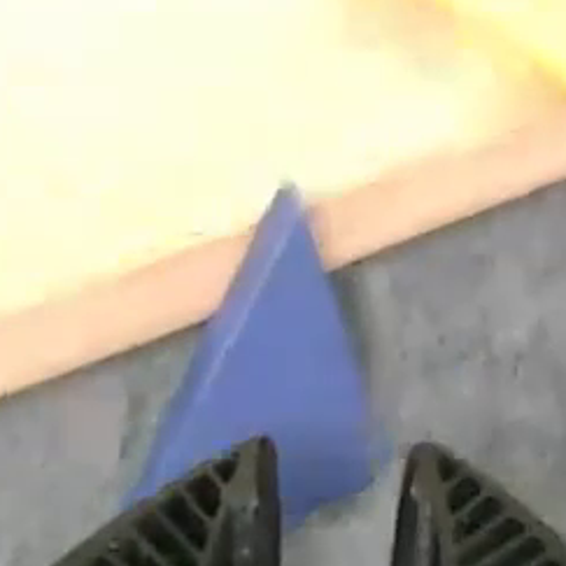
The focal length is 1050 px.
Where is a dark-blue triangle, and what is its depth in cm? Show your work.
Position in the image: (276, 357)
Edge pixels: (198, 343), (371, 424)
Apparent span = √((371 - 198)² + (424 - 343)²) = 191 px
Actual span ≈ 2.8 cm
Depth = focal length × actual span / apparent span = 1050 × 2.8 / 191 = 15.4 cm
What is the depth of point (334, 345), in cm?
14.9
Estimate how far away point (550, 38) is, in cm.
16.1
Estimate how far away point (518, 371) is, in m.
0.176
